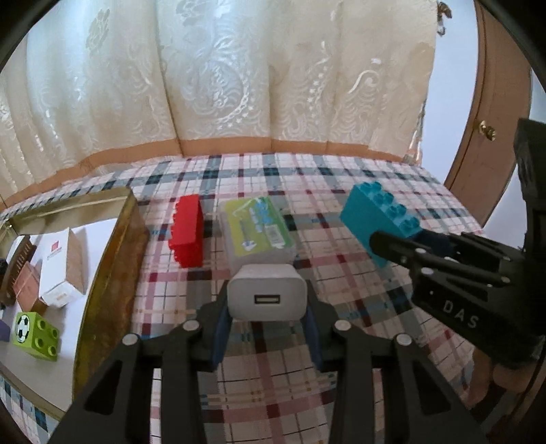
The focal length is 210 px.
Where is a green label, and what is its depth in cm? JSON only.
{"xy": [254, 232], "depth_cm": 16.2}
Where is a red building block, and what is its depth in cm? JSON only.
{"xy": [187, 230], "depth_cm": 15.4}
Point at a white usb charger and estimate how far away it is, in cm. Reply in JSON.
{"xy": [267, 293], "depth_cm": 9.5}
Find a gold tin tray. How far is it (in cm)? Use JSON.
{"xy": [112, 259], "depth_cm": 11.3}
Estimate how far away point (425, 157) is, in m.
0.426
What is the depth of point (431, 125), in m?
0.354
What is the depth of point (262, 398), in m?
0.099
